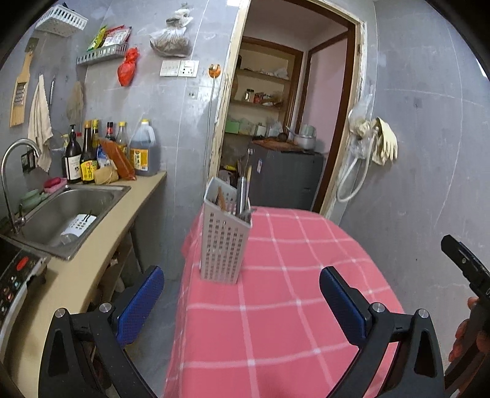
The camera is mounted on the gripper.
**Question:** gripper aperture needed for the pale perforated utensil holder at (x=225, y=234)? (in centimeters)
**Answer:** 7.1 cm

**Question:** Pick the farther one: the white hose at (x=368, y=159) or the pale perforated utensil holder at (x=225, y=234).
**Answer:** the white hose

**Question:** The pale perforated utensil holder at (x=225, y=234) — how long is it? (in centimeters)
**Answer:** 18.6 cm

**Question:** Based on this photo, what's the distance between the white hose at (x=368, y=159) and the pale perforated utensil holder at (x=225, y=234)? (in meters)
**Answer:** 0.891 m

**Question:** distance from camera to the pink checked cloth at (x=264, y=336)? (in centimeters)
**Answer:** 24.1 cm

